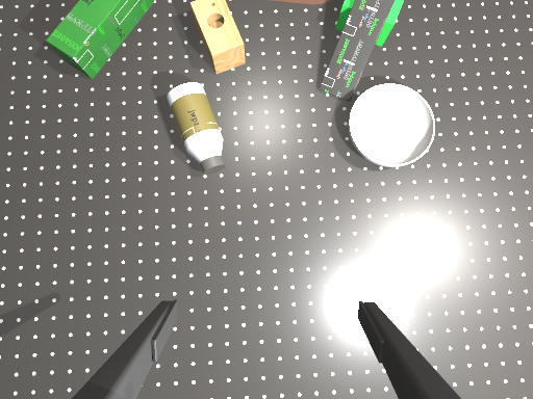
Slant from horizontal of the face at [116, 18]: 90°
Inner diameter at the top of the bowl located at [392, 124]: 10.5 cm
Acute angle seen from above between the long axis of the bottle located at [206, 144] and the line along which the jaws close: 68°
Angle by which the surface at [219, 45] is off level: 1°
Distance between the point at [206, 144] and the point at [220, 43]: 13.3 cm
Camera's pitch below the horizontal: 81°
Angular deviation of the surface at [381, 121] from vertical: 88°
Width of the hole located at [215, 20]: 2.2 cm
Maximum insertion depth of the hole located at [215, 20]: 1.7 cm
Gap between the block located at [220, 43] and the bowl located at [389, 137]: 15.9 cm
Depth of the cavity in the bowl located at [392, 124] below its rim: 3.3 cm
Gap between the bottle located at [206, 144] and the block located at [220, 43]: 3.3 cm
